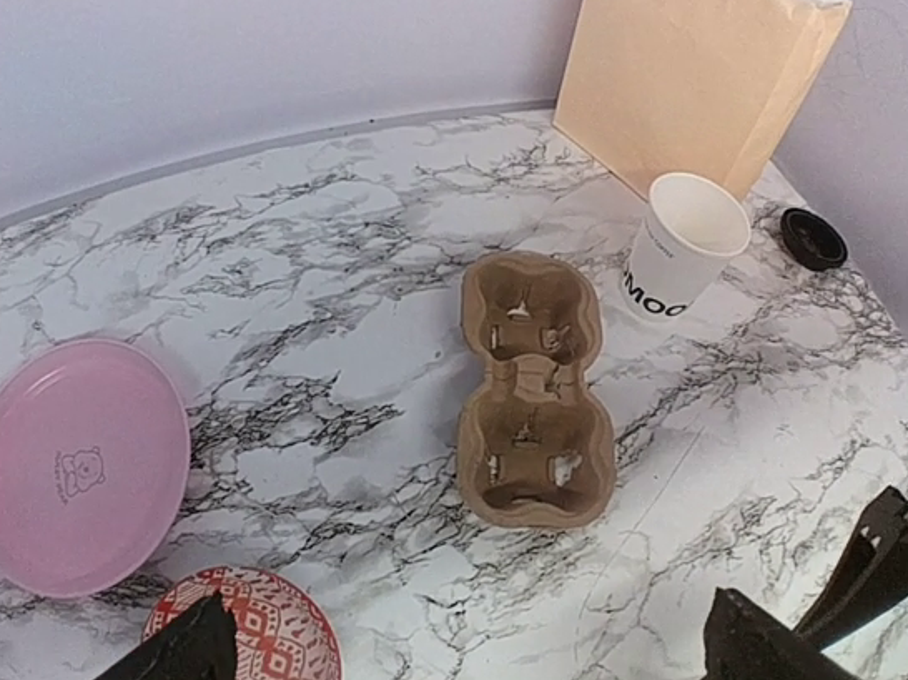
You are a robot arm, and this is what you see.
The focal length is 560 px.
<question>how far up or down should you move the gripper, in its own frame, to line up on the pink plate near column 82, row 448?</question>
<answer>0.132 m down.</answer>
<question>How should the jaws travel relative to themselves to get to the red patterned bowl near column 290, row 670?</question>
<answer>0.108 m left, 0.216 m down and 0.119 m forward.</answer>
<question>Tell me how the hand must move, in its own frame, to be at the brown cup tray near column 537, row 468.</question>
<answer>0.050 m right, 0.157 m down and 0.256 m forward.</answer>
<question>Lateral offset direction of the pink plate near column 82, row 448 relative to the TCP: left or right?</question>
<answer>Left.</answer>
